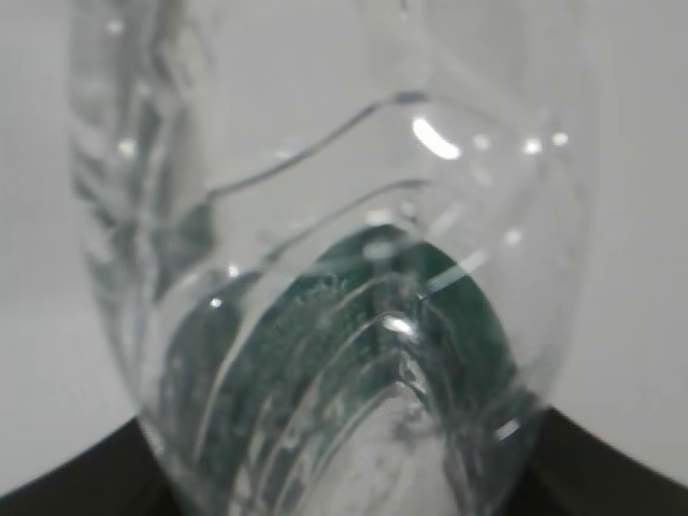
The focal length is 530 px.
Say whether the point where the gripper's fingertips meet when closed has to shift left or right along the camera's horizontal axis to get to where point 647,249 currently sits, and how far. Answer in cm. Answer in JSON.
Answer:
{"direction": "right", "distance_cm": 22.9}

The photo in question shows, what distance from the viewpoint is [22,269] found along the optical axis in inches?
10.91

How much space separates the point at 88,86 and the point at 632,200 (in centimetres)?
37.5

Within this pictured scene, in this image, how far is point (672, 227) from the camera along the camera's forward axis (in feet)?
1.302

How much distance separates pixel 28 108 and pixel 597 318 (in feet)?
1.320

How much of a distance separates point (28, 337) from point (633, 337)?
1.350 feet

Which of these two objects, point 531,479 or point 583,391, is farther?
point 583,391

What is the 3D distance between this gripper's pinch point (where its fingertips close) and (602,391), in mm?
370

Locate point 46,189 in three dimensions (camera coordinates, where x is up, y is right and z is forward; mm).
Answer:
(26, -157, 278)

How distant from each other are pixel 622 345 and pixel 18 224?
16.34 inches

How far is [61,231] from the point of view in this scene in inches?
11.49

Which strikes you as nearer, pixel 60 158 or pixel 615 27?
pixel 60 158

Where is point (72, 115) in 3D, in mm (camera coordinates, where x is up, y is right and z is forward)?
(65, -144, 279)

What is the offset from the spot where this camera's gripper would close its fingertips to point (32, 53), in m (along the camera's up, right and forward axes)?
(0.114, -0.148, 0.133)

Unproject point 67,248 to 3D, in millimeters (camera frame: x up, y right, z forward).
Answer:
(-6, -156, 297)

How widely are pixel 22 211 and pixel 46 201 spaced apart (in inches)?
0.53

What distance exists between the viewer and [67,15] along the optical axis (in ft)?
0.864

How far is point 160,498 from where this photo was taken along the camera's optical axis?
0.064 metres

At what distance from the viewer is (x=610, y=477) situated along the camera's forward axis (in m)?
0.064

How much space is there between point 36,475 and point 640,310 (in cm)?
42.7

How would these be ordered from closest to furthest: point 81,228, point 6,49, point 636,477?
point 636,477 → point 6,49 → point 81,228

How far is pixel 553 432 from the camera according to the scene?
7.6 cm

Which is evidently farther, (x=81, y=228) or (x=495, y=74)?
(x=495, y=74)

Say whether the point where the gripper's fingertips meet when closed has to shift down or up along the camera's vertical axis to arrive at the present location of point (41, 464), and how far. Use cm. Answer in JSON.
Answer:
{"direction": "down", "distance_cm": 11.0}

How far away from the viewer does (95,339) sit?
33.0 centimetres

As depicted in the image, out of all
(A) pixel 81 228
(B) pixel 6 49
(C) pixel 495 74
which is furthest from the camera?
(C) pixel 495 74

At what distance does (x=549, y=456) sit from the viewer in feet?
0.227
